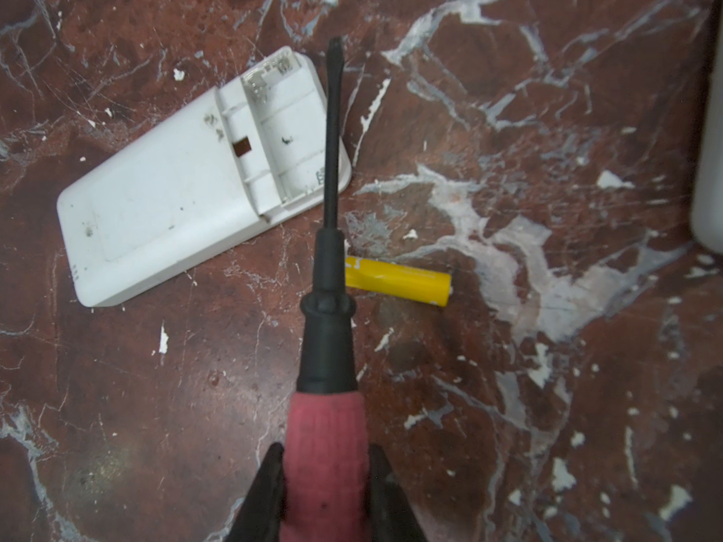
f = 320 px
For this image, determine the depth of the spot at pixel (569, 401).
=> 0.111m
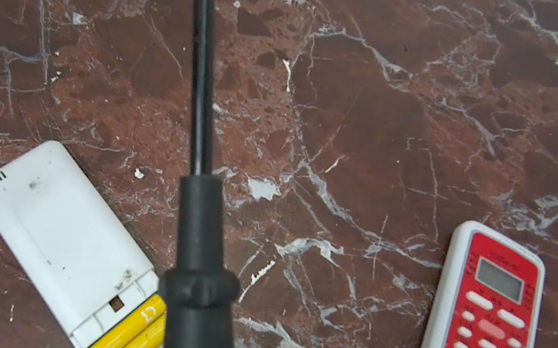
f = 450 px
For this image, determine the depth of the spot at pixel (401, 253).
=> 0.295m
